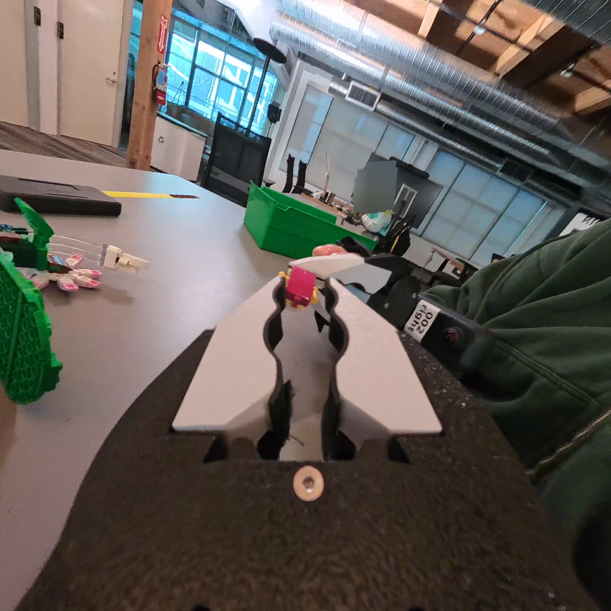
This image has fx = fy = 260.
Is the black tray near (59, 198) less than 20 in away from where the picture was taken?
yes
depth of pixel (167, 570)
The scene depth at pixel (167, 570) is 1.6 in.
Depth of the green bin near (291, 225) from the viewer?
Measured from the camera, the green bin near (291, 225) is 20.8 in away.
